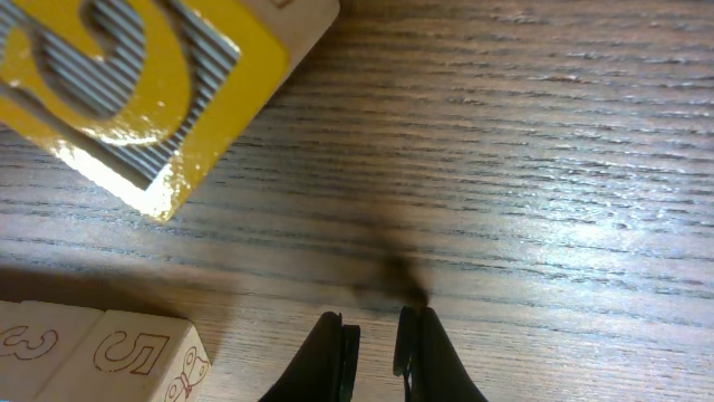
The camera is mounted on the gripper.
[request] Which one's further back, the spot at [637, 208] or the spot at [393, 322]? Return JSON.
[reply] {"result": "spot at [393, 322]"}
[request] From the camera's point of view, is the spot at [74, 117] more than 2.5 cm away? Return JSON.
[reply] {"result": true}
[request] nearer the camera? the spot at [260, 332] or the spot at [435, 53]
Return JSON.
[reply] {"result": "spot at [435, 53]"}
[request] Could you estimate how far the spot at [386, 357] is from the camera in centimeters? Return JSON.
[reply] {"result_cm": 6.7}
